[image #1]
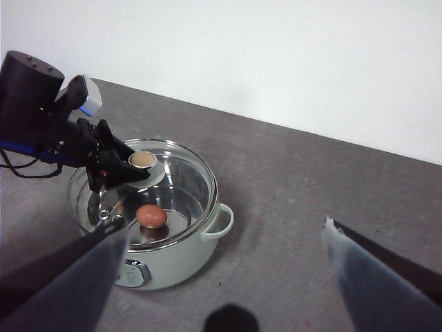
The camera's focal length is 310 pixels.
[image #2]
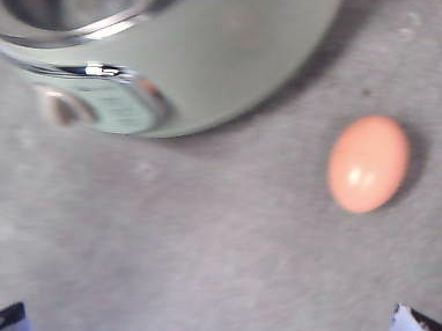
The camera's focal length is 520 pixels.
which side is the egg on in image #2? right
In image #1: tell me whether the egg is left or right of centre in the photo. left
